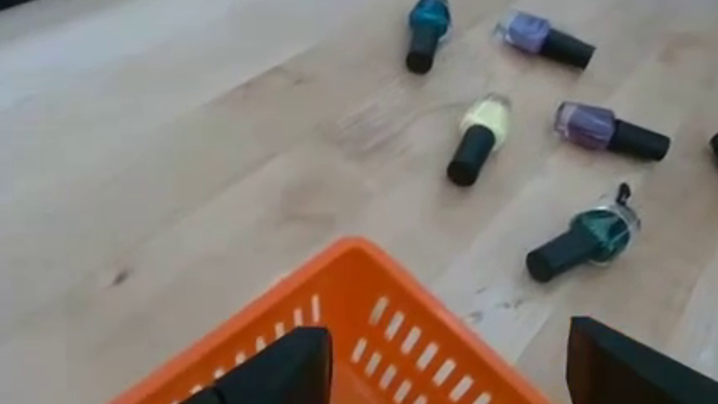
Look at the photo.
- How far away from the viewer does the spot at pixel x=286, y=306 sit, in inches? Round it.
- Approximately 6 inches.
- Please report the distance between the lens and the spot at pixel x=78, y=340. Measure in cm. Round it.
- Close to 20 centimetres.
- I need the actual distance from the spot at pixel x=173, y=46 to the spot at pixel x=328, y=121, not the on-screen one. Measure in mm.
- I get 93 millimetres.
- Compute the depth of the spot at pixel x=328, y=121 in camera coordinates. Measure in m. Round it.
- Somewhere near 0.29 metres.
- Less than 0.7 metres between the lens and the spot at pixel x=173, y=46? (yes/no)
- yes
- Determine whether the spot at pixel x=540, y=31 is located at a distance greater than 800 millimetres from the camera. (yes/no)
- no
